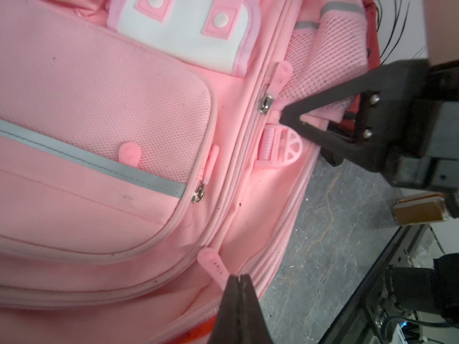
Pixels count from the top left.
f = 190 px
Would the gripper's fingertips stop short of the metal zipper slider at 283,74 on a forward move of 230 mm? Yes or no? no
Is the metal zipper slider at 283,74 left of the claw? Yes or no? no
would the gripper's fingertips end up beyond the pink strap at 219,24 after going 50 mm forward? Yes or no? no
